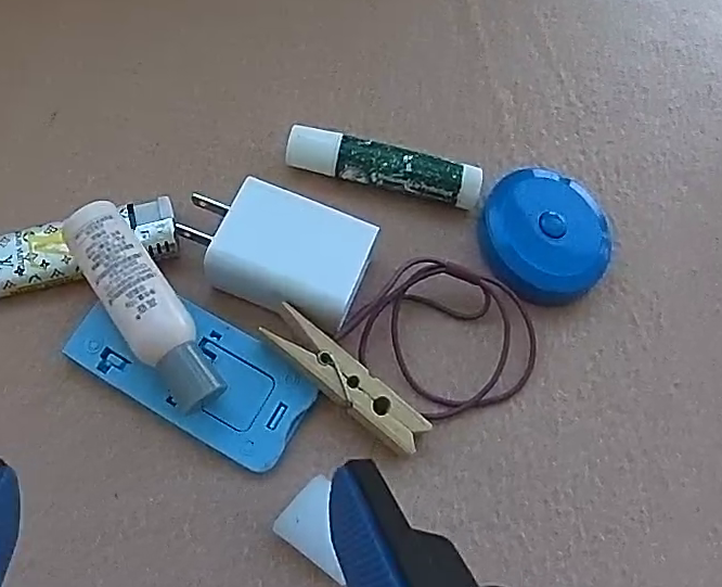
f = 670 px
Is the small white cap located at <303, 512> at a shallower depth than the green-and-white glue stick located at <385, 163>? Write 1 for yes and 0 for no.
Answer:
1
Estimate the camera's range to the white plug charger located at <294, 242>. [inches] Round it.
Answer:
8 inches
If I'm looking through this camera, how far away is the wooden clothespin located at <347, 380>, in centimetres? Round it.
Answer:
20 centimetres
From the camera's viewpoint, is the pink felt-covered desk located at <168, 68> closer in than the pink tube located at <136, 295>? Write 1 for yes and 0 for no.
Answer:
0
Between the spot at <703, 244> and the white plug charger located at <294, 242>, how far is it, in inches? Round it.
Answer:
7 inches
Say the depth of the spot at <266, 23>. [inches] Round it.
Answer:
11 inches
